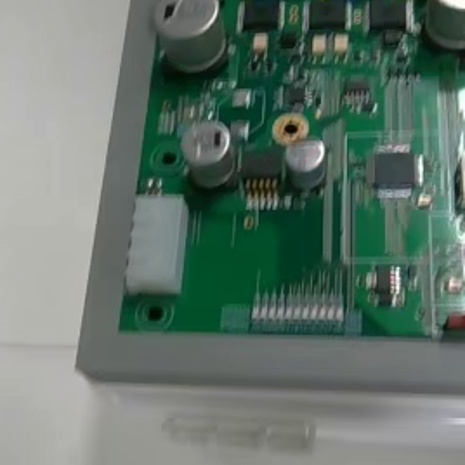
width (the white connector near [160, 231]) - 0.5 inches.
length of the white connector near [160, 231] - 1.0 inches.
